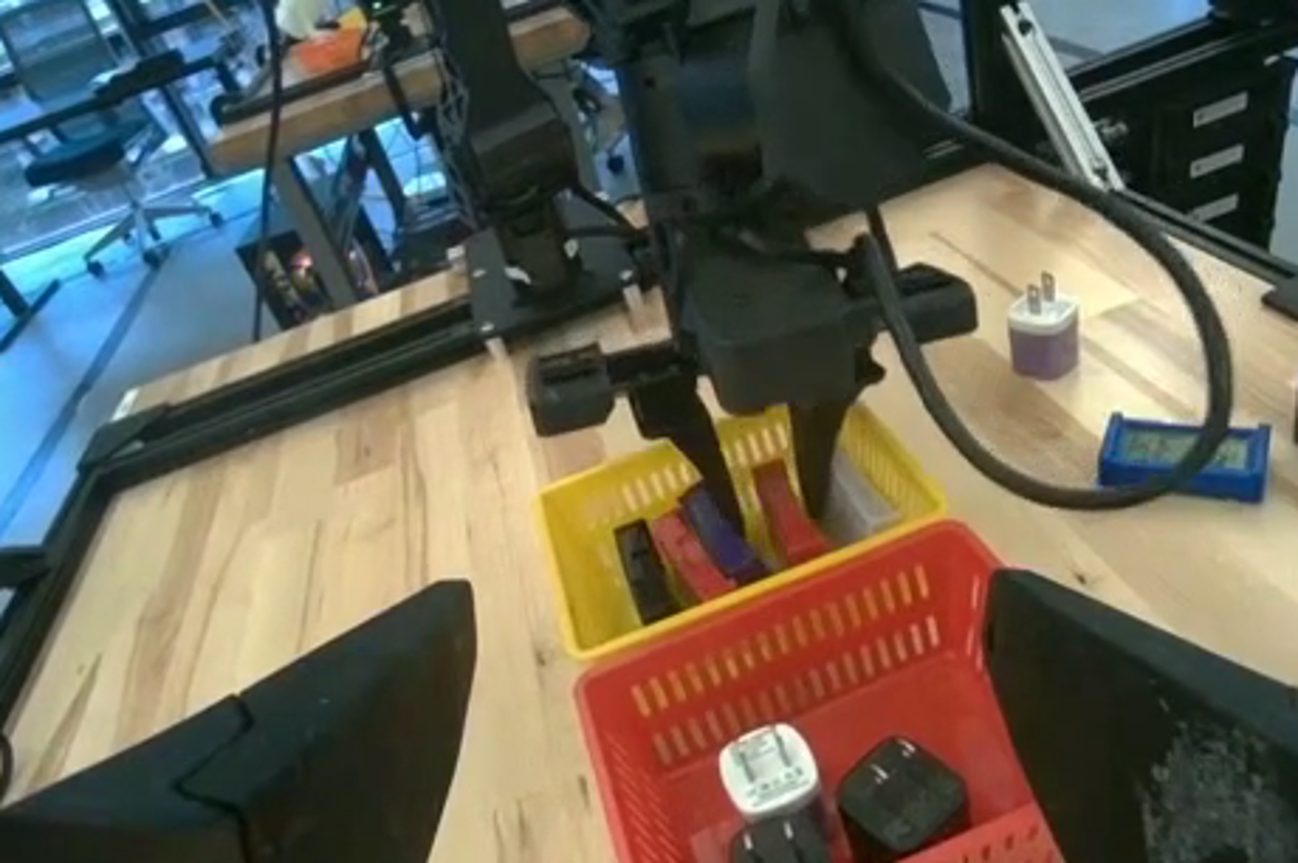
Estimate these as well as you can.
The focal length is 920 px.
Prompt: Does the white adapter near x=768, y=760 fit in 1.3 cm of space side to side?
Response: Nope

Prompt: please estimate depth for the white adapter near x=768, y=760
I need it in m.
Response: 0.299 m or so.

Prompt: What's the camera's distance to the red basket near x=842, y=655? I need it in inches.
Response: The red basket near x=842, y=655 sits about 13.4 in away.

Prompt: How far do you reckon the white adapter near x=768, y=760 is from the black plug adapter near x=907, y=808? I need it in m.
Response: Around 0.048 m.

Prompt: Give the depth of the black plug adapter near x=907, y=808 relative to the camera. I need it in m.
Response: Around 0.269 m.

